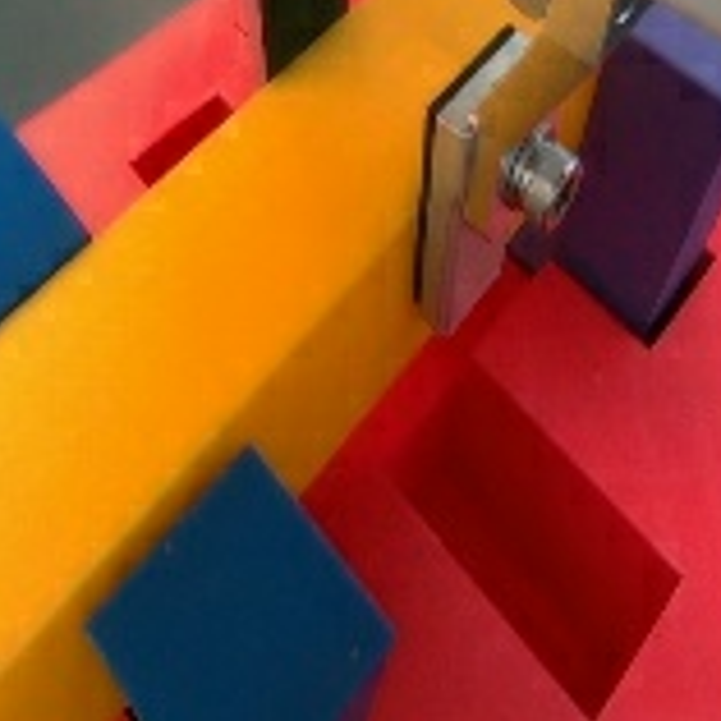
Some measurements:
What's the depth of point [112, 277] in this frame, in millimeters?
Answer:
116 millimeters.
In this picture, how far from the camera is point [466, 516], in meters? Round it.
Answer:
0.21 meters.
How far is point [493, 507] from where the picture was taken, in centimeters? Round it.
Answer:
21 centimeters.
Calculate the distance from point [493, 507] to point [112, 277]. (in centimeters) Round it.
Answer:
13 centimeters.
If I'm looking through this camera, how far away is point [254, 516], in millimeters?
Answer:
105 millimeters.
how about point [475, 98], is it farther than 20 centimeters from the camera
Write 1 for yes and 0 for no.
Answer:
0
